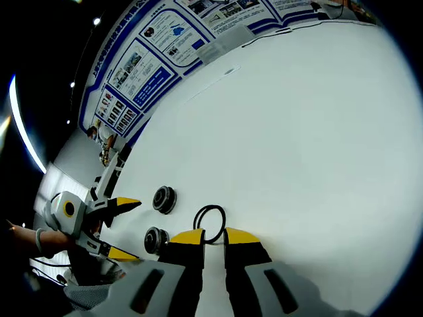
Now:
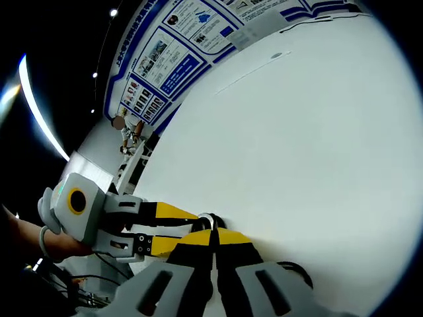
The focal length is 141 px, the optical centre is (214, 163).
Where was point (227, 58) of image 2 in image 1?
[196, 70]
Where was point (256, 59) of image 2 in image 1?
[214, 75]
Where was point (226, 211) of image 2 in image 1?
[177, 186]
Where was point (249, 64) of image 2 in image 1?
[208, 80]
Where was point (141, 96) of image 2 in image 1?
[114, 108]
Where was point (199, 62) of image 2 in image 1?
[171, 74]
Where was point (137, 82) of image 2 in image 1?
[111, 94]
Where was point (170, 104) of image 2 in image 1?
[141, 116]
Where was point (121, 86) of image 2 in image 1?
[96, 98]
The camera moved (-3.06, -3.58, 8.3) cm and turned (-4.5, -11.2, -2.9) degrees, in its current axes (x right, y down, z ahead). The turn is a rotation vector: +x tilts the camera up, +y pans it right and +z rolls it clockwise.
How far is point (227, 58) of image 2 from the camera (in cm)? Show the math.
In image 1: (196, 70)
Lens distortion: too large to triangulate
Depth by eye: about 166.3 cm
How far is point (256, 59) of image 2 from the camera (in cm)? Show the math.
In image 1: (214, 75)
Lens distortion: too large to triangulate
Depth by eye: about 38.3 cm
